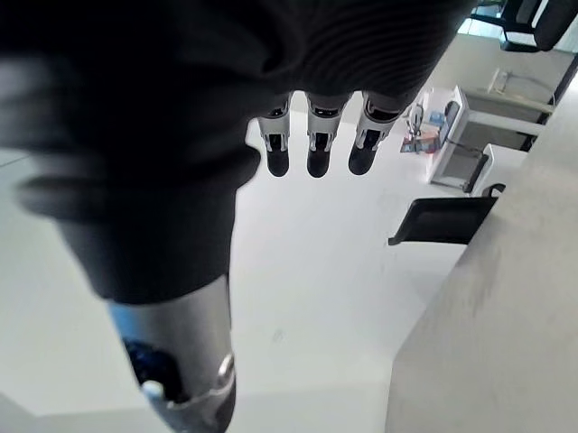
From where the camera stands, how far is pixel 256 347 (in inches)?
35.86

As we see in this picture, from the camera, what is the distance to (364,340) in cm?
91.9

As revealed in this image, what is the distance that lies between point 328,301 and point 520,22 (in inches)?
66.43

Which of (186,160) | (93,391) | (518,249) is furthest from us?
(93,391)

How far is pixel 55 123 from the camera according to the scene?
4.7 cm

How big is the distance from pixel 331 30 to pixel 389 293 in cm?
108.7

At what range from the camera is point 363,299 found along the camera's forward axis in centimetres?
101.4

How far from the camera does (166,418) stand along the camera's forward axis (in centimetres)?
7.6

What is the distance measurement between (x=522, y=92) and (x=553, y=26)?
1.377ft

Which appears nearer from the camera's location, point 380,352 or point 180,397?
point 180,397

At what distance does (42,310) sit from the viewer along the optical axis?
37.05 inches

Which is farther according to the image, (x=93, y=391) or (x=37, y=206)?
(x=93, y=391)

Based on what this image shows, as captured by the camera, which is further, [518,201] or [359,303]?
[359,303]

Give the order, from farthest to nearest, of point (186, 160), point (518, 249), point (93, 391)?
point (93, 391) > point (518, 249) > point (186, 160)

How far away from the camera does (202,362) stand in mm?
71

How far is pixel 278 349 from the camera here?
904mm

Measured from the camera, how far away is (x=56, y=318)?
92.2 centimetres

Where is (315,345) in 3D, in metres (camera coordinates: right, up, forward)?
(0.112, -0.400, 0.910)

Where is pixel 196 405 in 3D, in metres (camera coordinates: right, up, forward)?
(-0.023, -0.049, 0.074)

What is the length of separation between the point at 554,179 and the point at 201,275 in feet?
1.528

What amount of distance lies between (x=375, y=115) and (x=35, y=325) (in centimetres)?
124.3

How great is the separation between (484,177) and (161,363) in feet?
4.162

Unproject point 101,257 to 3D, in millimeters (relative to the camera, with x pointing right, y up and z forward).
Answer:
(-39, -7, 58)
